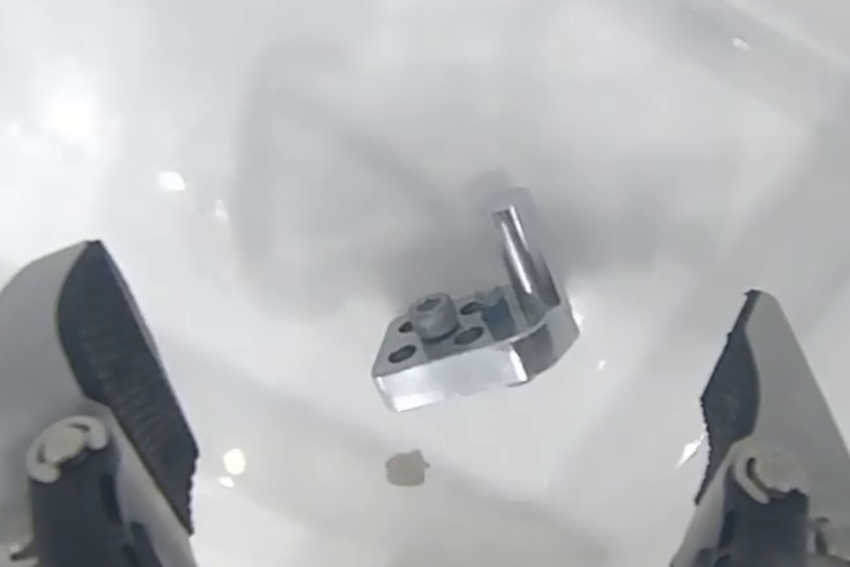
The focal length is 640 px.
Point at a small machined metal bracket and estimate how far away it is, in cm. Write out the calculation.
Position in the image: (470, 344)
Endpoints: (414, 409), (547, 261)
Span in the image = sqrt((547 - 414)**2 + (409 - 261)**2) = 199 px
True span ~ 4.4 cm
Distance from the camera = focal length * true span / span in the image = 640 * 4.4 / 199 = 14.2 cm
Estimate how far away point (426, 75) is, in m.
0.128
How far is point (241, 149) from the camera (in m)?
0.140
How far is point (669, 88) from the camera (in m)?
0.123
